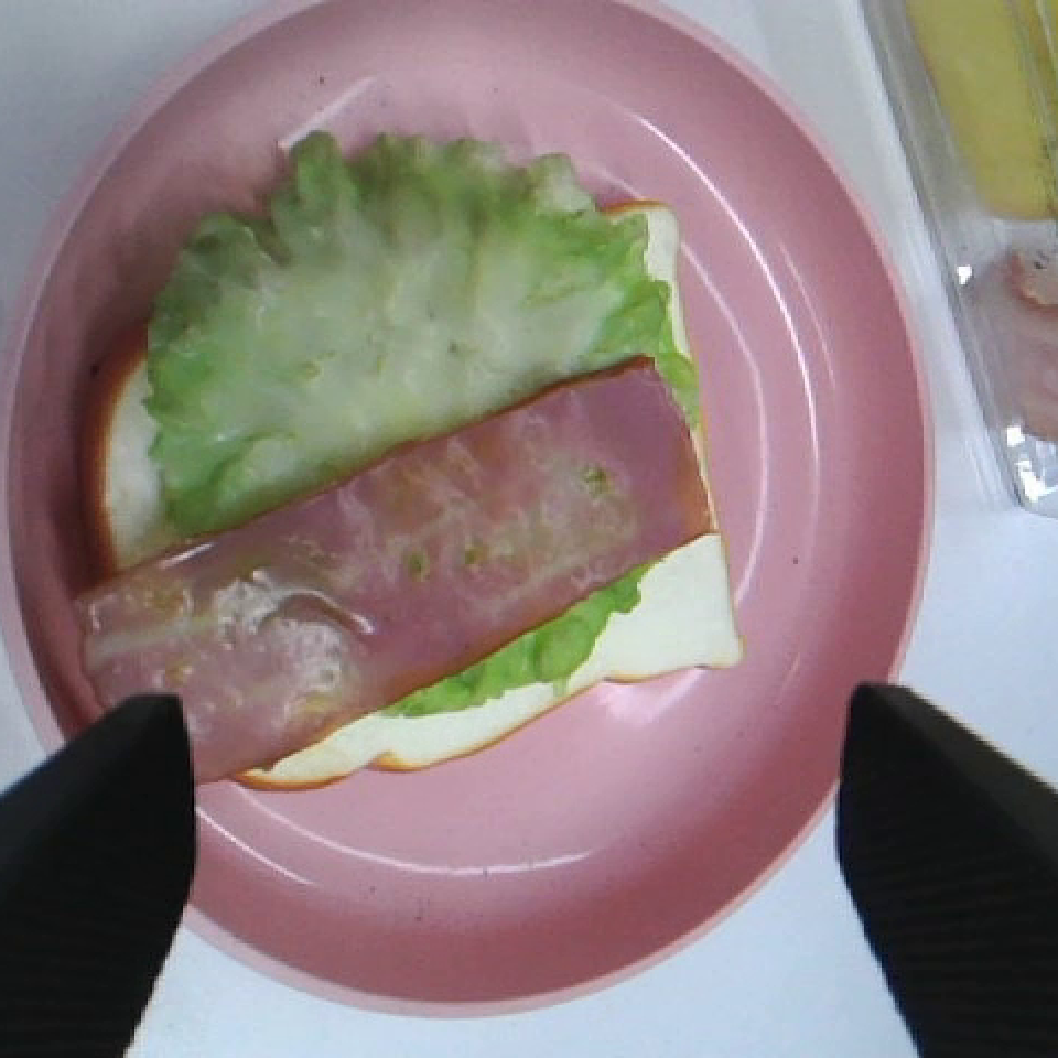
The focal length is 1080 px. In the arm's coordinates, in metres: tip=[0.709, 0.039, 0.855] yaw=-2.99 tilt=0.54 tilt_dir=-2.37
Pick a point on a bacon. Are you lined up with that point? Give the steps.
Bacon: at (395, 565)
Spot straight below the gripper: (295, 628)
Error right in the image ≈ 0.018 m
Error up in the image ≈ 0.011 m
Image right, in the arm's axes = (cos(yaw), sin(yaw)) = (cos(-2.99), sin(-2.99)) = (-0.989, -0.151)
Image up, in the arm's axes = (-sin(yaw), cos(yaw)) = (0.151, -0.989)
Move = error right × image right + error up × image up = 0.018 × (-0.989, -0.151) + 0.011 × (0.151, -0.989) = (-0.016, -0.014) m
Goal = tip + move = (0.709, 0.039) + (-0.016, -0.014) = (0.693, 0.025) m
Length of the move = √((-0.016)² + (-0.014)²) = 0.021 m
Lined up (within 0.02 m)? 0.021 ≥ 0.02, so no
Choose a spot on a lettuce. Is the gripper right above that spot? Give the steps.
Lettuce: at (375, 309)
Spot straight below the gripper: (295, 628)
Error right in the image ≈ 0.016 m
Error up in the image ≈ 0.059 m
Image right, in the arm's axes = (cos(yaw), sin(yaw)) = (cos(-2.99), sin(-2.99)) = (-0.989, -0.151)
Image up, in the arm's axes = (-sin(yaw), cos(yaw)) = (0.151, -0.989)
Move = error right × image right + error up × image up = 0.016 × (-0.989, -0.151) + 0.059 × (0.151, -0.989) = (-0.007, -0.061) m
Goal = tip + move = (0.709, 0.039) + (-0.007, -0.061) = (0.702, -0.022) m
Length of the move = √((-0.007)² + (-0.061)²) = 0.061 m
Lined up (within 0.02 m)? 0.061 ≥ 0.02, so no
